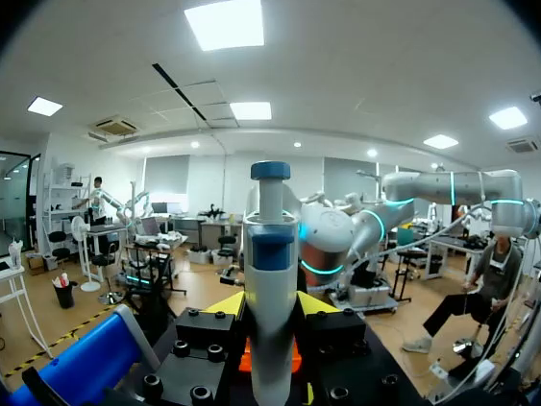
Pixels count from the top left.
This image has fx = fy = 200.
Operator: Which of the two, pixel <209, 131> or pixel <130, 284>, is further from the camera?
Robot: Of the pair pixel <209, 131> and pixel <130, 284>, the one farther out is pixel <209, 131>.
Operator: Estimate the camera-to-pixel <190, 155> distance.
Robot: Pixel <190, 155> is at a depth of 17.6ft.
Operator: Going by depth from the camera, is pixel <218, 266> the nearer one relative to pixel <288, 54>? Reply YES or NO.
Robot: NO
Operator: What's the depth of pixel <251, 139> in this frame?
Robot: The estimated depth of pixel <251, 139> from the camera is 13.7ft.
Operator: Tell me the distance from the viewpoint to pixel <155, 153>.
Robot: From the lens, pixel <155, 153> is about 16.2ft away.
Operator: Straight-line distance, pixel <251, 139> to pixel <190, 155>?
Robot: distance from pixel <251, 139> to pixel <190, 155> is roughly 7.2ft
